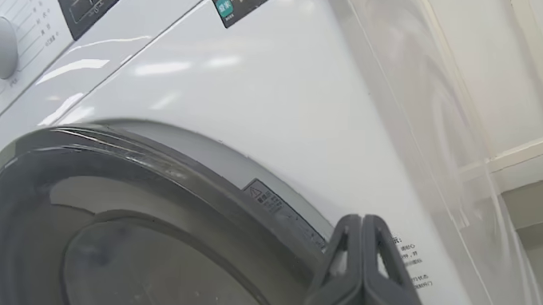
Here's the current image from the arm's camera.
Query: How far does the camera sit from the spot at pixel (34,75)?
A) 725 millimeters B) 357 millimeters C) 176 millimeters D) 1471 millimeters
Result: B)
Query: What is the true 3D distance from the spot at pixel (361,91) to the spot at pixel (4,168)?
A) 299 millimeters B) 157 millimeters
Result: A)
Query: Tell me which of the spot at pixel (66,281) and the spot at pixel (361,91) sits nearer to the lens.
A) the spot at pixel (66,281) B) the spot at pixel (361,91)
Result: B)
Query: Camera-to-spot at pixel (383,207) range?
A) 403 millimeters B) 246 millimeters C) 92 millimeters D) 150 millimeters
Result: B)
Query: Checking: how far is the spot at pixel (510,297) from my camera right now?
A) 547 millimeters B) 225 millimeters C) 350 millimeters
Result: C)
